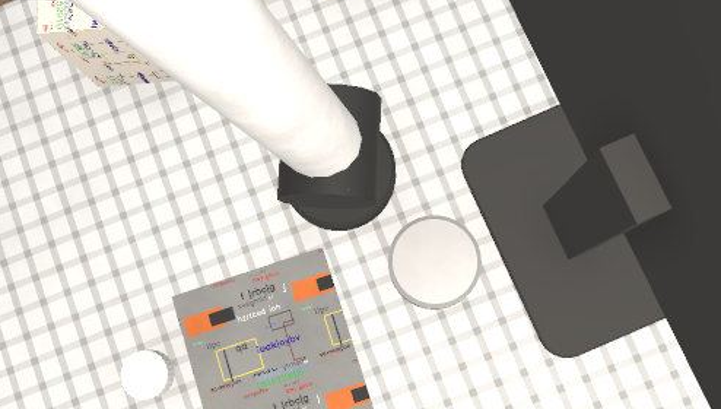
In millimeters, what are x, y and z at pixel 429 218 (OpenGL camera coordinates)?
(63, -13, -896)

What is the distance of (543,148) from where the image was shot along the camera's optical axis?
0.925 m

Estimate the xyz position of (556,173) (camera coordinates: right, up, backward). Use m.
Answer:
(0.185, 0.030, -0.921)

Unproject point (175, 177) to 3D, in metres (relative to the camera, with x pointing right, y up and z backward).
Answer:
(-0.181, 0.026, -0.947)

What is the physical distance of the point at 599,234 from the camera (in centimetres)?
75.3

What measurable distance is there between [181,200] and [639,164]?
0.466 meters

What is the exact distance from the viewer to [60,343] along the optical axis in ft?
3.045

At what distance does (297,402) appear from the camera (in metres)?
0.898

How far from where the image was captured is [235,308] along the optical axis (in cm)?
91.3

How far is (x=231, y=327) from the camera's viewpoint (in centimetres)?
91.1

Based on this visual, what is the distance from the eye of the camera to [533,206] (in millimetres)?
917

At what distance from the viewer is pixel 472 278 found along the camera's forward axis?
2.905 ft

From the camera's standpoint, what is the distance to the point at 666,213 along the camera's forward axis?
66.4 cm

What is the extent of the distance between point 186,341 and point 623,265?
41.2 centimetres
